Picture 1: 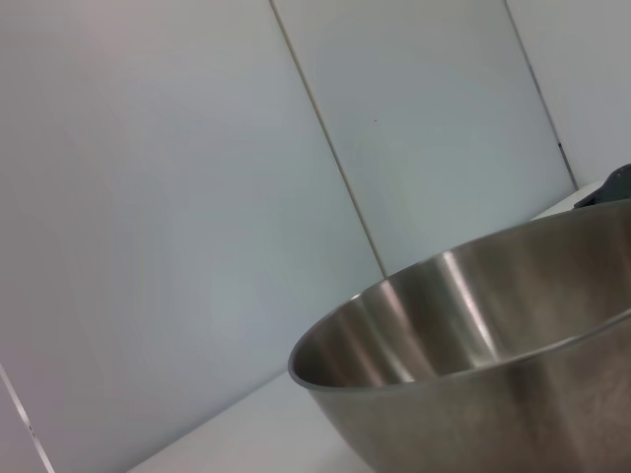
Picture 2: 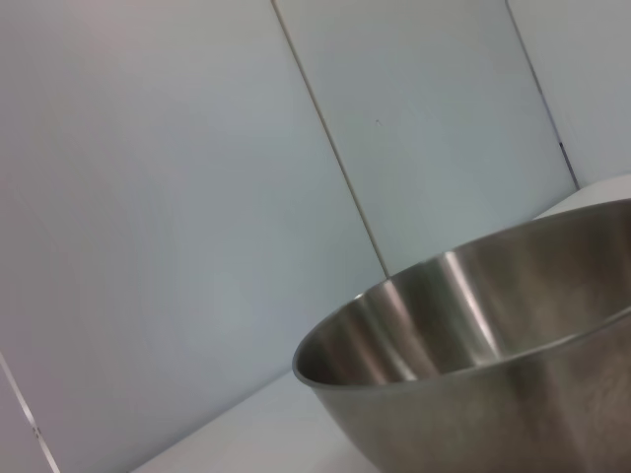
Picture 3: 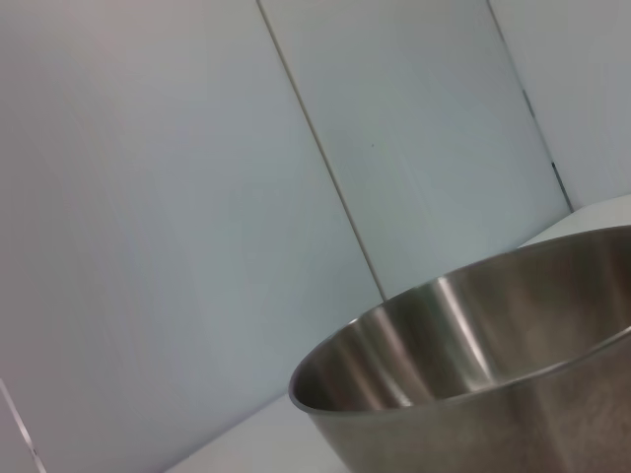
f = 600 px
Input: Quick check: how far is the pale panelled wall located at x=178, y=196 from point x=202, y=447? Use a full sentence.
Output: The real-world distance between the pale panelled wall located at x=178, y=196 and point x=202, y=447 is approximately 25.0 centimetres.
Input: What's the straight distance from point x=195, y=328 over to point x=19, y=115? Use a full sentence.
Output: A string stretched from point x=195, y=328 to point x=19, y=115 would measure 25.3 centimetres.
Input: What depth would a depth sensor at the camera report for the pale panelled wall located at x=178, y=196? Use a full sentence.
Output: In camera coordinates, the pale panelled wall located at x=178, y=196 has a depth of 60.3 centimetres.
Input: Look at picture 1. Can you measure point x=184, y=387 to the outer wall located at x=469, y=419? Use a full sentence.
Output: Measured point to point, point x=184, y=387 and the outer wall located at x=469, y=419 are 41.7 centimetres apart.
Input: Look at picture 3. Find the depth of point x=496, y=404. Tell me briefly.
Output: Point x=496, y=404 is at a depth of 22.1 centimetres.
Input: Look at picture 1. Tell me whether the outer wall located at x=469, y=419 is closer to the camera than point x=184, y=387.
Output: Yes.
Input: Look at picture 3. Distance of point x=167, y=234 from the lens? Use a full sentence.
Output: Relative to the camera, point x=167, y=234 sits at a depth of 59.5 centimetres.
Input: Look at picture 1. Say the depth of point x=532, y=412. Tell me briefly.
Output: The z-distance from the camera to point x=532, y=412 is 21.2 centimetres.
